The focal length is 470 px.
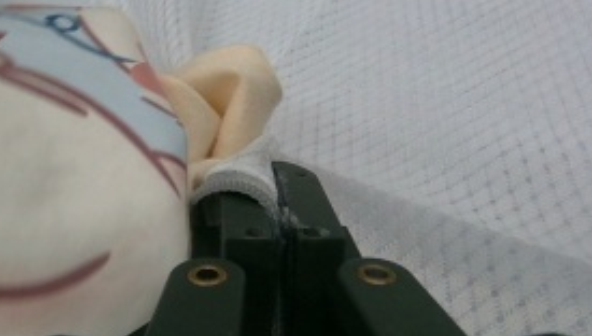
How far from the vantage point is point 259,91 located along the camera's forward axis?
6.00 inches

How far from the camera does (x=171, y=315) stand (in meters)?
0.062

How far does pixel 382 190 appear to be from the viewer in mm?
161

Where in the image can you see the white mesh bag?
[472,91]

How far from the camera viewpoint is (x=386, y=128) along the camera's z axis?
0.178 meters

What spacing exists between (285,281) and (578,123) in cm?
13.6

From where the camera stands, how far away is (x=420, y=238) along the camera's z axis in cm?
14.9

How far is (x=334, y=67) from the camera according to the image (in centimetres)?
20.1

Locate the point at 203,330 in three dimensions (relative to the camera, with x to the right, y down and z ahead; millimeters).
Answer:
(-12, 21, 60)

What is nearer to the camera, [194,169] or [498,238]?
[194,169]

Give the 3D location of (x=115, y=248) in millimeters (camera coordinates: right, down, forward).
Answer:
(-41, 18, 102)

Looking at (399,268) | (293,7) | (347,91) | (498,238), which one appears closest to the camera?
(399,268)

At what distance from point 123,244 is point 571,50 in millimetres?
182

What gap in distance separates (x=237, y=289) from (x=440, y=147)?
0.120 m

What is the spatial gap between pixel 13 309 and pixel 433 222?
0.120 metres

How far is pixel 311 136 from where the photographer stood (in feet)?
0.585

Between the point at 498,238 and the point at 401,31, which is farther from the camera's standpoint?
the point at 401,31

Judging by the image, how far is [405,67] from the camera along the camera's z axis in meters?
0.197
